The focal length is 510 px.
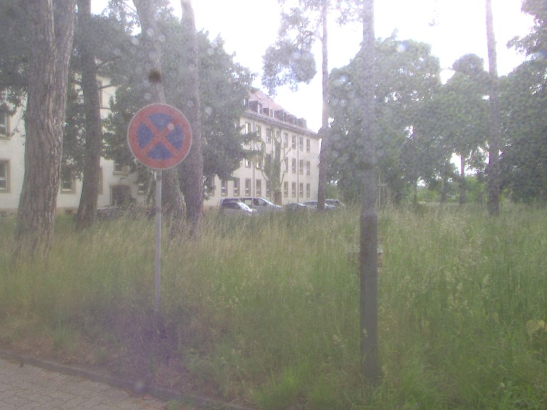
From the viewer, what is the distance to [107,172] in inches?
1624

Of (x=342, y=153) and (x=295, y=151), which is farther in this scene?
(x=295, y=151)

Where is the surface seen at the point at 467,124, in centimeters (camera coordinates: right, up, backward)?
(1539, 625, -4286)

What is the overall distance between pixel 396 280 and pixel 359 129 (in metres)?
45.5

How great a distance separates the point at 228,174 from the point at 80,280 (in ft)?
80.9

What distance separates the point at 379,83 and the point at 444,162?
4729 cm

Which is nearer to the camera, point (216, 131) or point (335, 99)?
point (216, 131)

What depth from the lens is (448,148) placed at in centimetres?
4354

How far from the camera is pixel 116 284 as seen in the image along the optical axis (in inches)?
197

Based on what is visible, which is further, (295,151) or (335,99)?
(295,151)

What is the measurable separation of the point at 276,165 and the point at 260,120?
24.2 feet

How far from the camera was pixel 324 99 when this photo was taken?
33124 millimetres

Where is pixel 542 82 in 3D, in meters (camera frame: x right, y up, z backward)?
(23.57, 10.40, -48.05)

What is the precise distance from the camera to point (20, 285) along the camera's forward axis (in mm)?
5366

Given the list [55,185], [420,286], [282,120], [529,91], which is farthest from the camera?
[282,120]

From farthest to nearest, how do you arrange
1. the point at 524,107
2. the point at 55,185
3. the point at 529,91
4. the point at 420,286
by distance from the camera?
1. the point at 529,91
2. the point at 524,107
3. the point at 55,185
4. the point at 420,286

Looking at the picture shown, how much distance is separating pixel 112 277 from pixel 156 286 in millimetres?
683

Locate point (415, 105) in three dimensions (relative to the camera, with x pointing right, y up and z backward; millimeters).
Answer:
(12618, 8707, -47651)

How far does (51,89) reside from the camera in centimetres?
695

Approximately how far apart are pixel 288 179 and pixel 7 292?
7079 cm

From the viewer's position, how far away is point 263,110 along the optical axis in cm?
7215

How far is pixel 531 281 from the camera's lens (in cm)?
443

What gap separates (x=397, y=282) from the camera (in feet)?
14.0
